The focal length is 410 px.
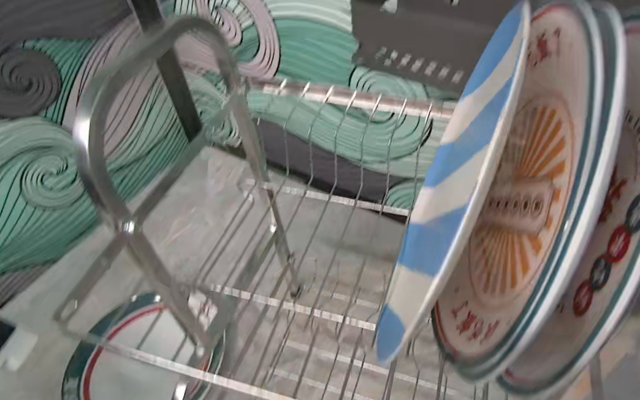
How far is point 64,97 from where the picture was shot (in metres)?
0.719

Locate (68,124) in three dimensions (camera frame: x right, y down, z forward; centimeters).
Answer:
(-40.3, -11.6, 73.7)

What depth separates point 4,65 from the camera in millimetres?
643

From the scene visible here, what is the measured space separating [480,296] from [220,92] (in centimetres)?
70.9

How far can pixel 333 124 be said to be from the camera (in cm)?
71.5

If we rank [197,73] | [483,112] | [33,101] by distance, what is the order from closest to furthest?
[483,112]
[33,101]
[197,73]

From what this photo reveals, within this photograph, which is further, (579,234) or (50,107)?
(50,107)

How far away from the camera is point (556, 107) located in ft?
0.615

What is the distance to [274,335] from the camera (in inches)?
23.25

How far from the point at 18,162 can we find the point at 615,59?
78.7cm

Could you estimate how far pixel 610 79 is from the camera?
0.143 meters

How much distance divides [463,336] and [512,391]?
3.4cm

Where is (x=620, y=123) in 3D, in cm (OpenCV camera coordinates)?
(10.8, -2.6, 13.6)

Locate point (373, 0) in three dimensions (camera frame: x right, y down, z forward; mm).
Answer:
(57, -189, 416)

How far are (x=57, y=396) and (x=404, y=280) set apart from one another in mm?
543

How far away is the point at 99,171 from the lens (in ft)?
0.899

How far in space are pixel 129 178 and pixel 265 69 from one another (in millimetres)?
350

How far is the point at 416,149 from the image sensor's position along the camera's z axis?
25.32 inches

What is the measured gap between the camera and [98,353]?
59.9 centimetres

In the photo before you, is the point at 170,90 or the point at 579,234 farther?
the point at 170,90

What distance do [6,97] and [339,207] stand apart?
510 millimetres

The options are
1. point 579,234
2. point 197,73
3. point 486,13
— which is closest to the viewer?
point 579,234

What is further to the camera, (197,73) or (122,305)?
(197,73)
